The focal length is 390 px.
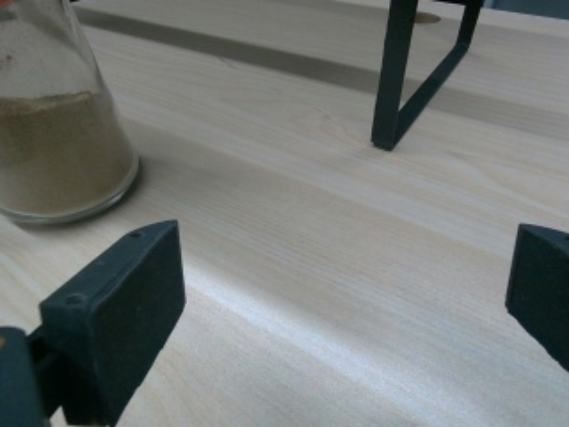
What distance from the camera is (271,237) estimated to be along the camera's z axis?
0.761 feet

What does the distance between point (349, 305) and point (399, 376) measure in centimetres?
4.2

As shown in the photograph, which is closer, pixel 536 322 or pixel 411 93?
pixel 536 322

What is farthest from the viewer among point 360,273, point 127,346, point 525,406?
point 360,273

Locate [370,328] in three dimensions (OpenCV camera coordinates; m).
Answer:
(0.042, 0.056, 0.186)

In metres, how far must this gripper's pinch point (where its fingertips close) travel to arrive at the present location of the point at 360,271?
0.106

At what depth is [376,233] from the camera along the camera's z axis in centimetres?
23.2

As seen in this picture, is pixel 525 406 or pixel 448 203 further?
pixel 448 203

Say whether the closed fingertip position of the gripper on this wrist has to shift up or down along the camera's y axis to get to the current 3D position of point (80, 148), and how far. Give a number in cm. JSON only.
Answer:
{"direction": "up", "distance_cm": 4.3}

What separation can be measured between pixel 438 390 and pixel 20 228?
0.250 m

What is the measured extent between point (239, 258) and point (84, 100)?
0.121 m

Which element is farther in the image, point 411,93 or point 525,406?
point 411,93

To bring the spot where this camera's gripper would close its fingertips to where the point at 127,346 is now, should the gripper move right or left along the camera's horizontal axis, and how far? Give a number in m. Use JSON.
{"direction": "left", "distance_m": 0.044}

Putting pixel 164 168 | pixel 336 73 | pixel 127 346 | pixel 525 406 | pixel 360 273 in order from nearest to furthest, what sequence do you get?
pixel 127 346 < pixel 525 406 < pixel 360 273 < pixel 164 168 < pixel 336 73

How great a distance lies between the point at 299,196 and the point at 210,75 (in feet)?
0.688

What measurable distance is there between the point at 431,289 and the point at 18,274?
0.730 ft

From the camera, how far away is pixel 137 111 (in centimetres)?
34.9

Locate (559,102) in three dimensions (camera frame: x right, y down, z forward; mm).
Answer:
(260, -106, 348)

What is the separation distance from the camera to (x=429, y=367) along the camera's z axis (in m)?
0.170

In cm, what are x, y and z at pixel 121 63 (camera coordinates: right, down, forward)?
(-17.5, -16.3, 42.8)

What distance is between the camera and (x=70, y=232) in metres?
0.240

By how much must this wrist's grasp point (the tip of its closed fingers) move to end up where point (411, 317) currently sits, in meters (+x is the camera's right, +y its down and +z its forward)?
(0.048, 0.045, 0.077)

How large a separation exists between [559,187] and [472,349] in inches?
6.15

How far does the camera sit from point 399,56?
0.795 ft

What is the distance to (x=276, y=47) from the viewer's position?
0.455 m

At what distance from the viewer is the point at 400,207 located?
9.79 inches

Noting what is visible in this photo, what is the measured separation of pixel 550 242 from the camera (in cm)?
8.0
